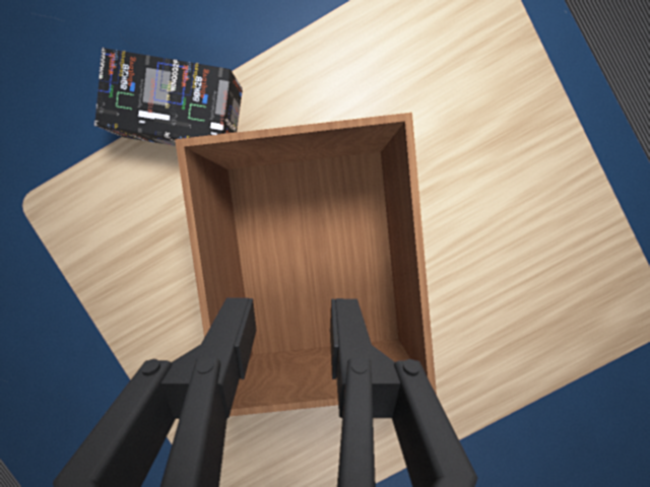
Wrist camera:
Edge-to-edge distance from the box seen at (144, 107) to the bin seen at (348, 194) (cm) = 0.9
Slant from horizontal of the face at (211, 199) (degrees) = 90
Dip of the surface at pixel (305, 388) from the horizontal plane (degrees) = 90
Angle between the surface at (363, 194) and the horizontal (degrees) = 0
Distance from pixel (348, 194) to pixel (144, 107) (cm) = 19.6
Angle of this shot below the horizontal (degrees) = 86
